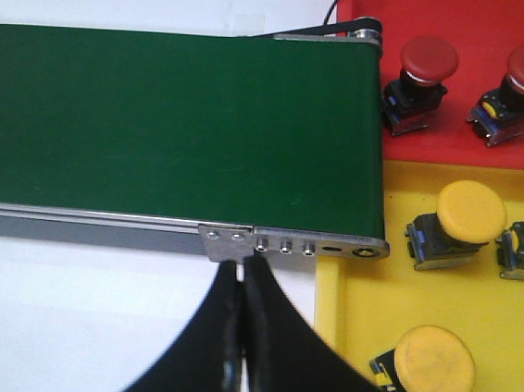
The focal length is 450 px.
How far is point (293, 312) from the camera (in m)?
0.086
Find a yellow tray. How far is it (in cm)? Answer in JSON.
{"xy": [369, 301], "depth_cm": 31.5}
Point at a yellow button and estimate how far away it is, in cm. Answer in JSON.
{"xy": [433, 363], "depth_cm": 22.5}
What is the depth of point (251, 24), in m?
0.445
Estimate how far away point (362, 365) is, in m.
0.297
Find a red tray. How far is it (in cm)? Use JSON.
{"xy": [479, 5], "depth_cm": 44.0}
